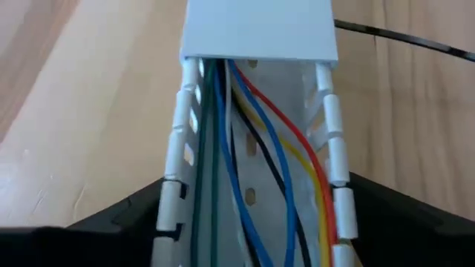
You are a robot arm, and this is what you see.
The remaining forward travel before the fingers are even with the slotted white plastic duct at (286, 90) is 4 cm.
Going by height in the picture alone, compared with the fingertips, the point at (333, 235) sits lower.
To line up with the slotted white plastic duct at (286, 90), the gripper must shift right.
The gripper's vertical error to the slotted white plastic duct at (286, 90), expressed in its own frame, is 3 cm up.
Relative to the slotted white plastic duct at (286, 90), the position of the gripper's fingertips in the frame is lower.
